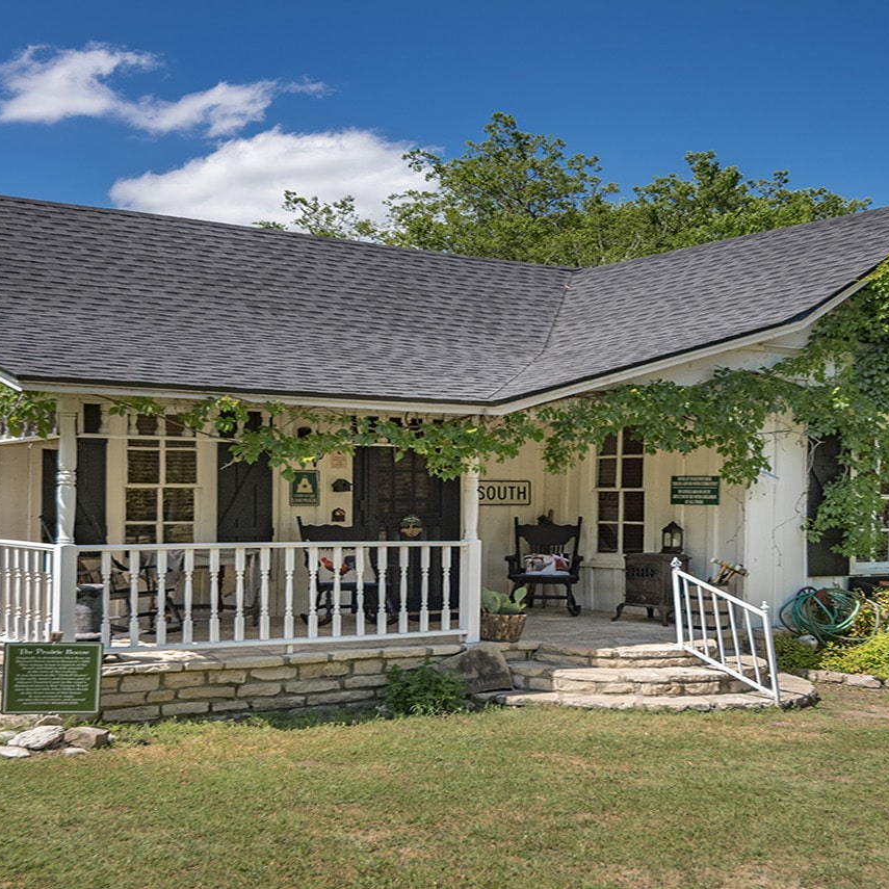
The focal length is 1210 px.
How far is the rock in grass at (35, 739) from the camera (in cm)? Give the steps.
Opposite edges: (9, 741), (62, 740)
Physical span: about 35.1 cm
Apparent span = sqrt((62 - 9)^2 + (741 - 740)^2) = 53 px
Depth = focal length * physical span / apparent span = 1210 * 35.1 / 53 = 801.3 cm
